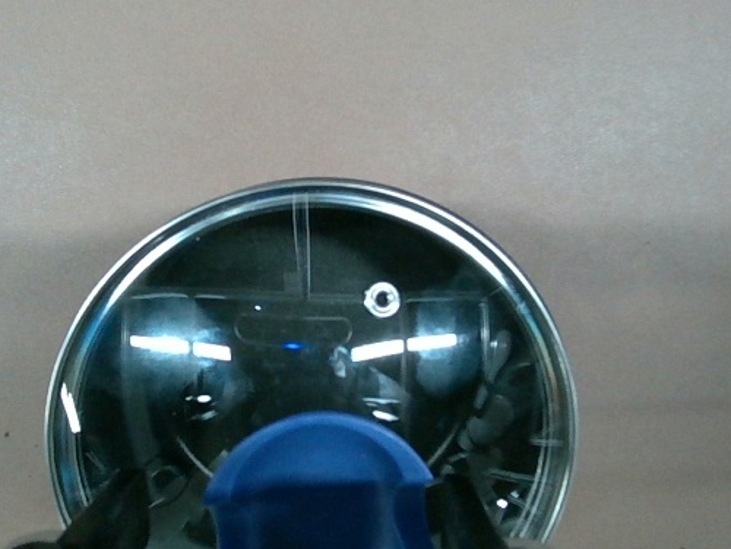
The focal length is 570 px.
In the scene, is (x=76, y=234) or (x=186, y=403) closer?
(x=186, y=403)

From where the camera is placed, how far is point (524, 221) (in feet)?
0.877

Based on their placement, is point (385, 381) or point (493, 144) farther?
point (493, 144)

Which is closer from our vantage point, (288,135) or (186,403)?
(186,403)

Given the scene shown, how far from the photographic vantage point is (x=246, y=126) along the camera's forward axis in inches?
9.83

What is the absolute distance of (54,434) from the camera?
172 mm

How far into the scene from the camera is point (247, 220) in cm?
17.4

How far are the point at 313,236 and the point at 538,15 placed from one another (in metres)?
0.156

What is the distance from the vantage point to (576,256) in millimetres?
272

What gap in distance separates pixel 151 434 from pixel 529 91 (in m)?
0.212

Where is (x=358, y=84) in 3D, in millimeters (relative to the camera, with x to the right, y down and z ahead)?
(-3, -83, 253)

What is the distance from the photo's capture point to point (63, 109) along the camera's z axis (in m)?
0.241

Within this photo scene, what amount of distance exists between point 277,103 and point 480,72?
0.299 feet

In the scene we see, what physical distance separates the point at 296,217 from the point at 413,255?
39 mm

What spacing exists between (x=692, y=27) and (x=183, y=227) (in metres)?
0.242

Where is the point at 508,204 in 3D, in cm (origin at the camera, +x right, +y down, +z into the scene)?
(6.5, -3.2, 26.6)

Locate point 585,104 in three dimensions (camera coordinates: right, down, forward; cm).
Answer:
(9.9, -7.6, 26.4)

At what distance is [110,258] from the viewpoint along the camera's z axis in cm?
25.0

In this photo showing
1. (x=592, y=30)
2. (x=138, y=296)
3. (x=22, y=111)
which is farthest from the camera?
(x=592, y=30)

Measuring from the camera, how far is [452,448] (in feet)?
0.596

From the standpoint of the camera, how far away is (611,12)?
0.260m

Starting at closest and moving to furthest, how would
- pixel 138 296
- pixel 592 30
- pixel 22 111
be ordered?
pixel 138 296, pixel 22 111, pixel 592 30

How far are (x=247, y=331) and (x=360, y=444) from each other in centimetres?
5.7
